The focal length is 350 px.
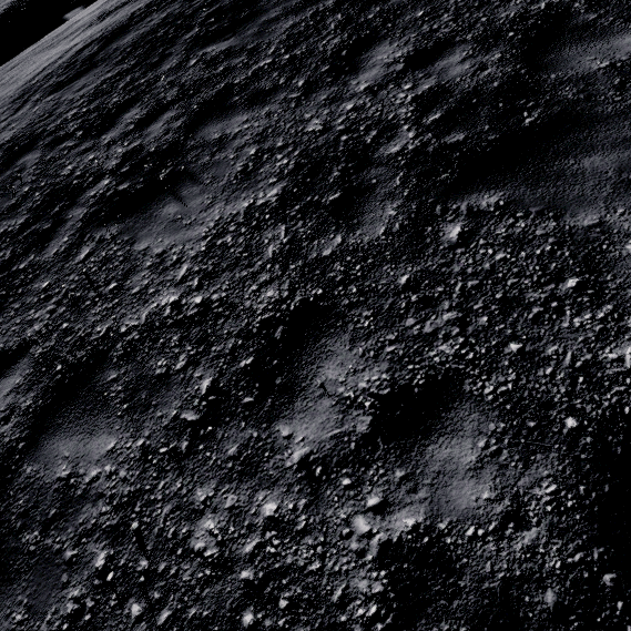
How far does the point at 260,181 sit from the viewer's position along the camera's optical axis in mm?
3908

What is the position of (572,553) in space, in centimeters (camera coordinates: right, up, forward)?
(126, -117, 179)

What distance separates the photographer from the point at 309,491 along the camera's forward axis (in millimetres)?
2253

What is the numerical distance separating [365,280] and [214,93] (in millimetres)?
4265

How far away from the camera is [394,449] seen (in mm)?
2237

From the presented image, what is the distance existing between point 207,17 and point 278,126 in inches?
187

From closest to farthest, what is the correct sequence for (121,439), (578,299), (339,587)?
(339,587) → (578,299) → (121,439)

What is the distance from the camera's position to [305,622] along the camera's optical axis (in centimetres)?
195

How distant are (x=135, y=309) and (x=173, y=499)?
1.87m

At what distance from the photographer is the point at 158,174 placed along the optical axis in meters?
4.62

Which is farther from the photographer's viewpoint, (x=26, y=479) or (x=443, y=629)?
(x=26, y=479)

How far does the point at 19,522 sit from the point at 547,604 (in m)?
3.52

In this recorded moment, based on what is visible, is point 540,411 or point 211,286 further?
point 211,286

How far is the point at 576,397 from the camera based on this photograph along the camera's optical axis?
211 cm

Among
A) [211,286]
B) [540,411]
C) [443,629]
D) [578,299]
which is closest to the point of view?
[443,629]

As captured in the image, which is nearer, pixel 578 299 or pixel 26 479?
pixel 578 299

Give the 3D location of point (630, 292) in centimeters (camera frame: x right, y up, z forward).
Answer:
(201, 15, 231)

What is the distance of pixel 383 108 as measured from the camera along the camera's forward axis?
3883 mm

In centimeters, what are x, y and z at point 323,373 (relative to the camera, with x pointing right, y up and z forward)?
(5, -42, 261)

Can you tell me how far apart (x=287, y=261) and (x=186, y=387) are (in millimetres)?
1390

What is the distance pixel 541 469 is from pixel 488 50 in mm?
4184

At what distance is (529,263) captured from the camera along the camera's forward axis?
8.48 ft

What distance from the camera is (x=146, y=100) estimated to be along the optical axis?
231 inches
